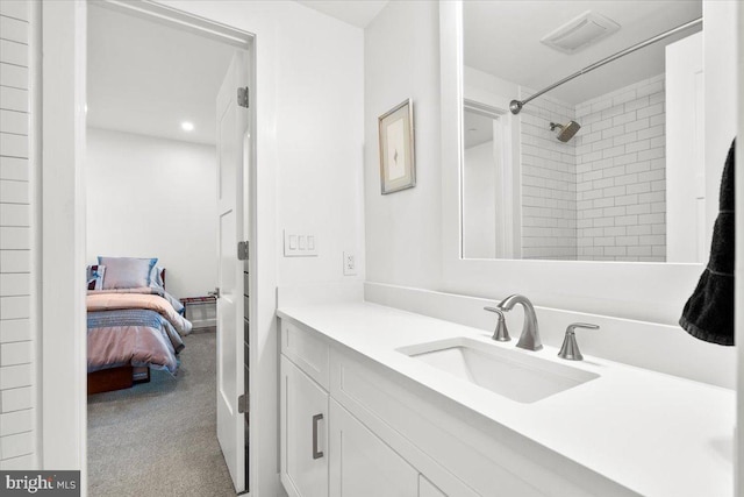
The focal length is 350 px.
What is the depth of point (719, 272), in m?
0.441
